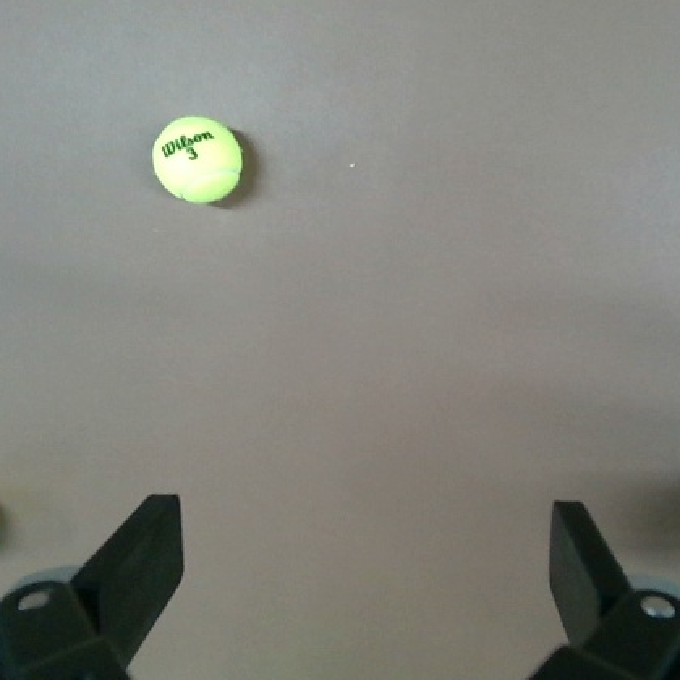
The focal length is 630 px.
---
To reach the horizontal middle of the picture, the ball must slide right.
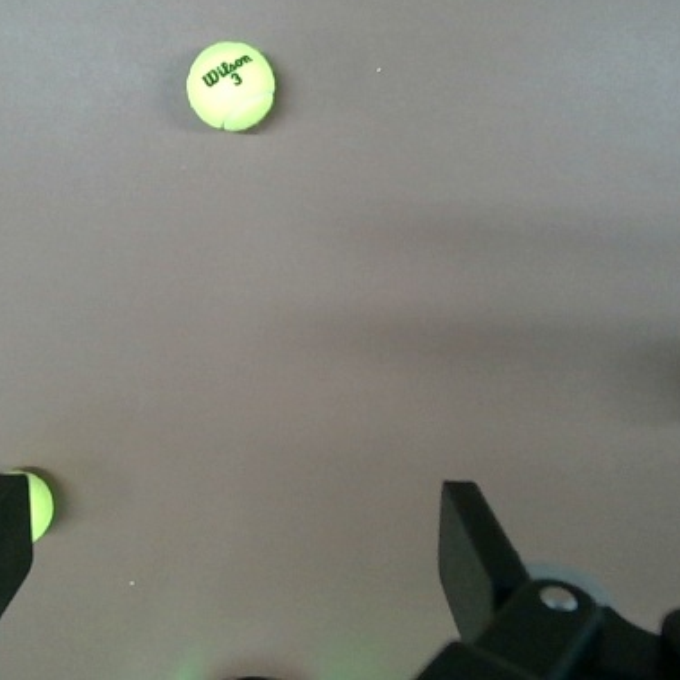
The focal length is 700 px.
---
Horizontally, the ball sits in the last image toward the left.
